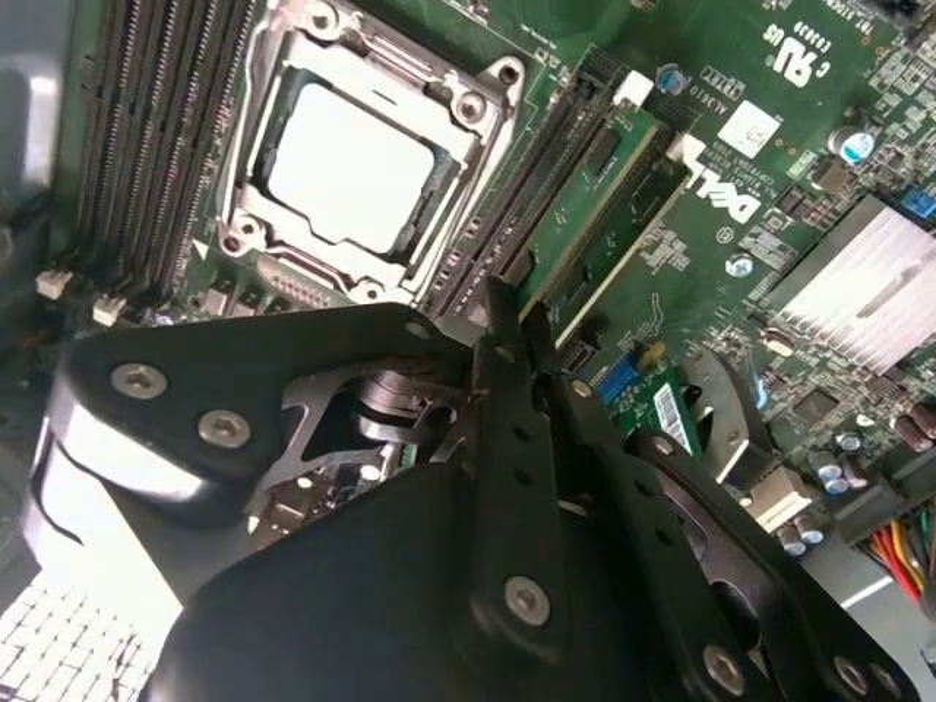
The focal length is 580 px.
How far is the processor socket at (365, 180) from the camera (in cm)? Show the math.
Real span ≈ 8.2 cm
Edge pixels: (330, 288), (412, 42)
Span in the image = √((412 − 330)² + (288 − 42)²) = 259 px
Distance = focal length × real span / span in the image = 580 × 8.2 / 259 = 18.4 cm
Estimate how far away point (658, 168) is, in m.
0.159
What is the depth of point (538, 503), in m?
0.082
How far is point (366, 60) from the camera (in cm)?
16.0
